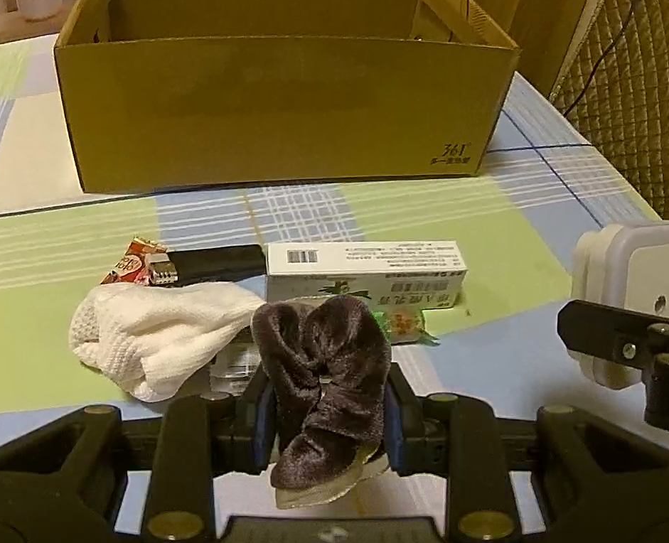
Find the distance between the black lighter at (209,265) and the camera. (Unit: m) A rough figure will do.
Somewhere near 0.33 m.
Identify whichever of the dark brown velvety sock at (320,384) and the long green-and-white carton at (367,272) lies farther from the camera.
The long green-and-white carton is farther.
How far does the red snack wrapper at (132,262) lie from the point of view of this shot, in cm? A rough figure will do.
I'd say 33 cm.
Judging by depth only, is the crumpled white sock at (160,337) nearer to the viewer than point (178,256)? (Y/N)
Y.
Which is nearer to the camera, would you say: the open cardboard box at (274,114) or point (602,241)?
Point (602,241) sits closer.
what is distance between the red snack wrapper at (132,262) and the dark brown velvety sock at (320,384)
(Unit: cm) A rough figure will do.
It comes to 23 cm.
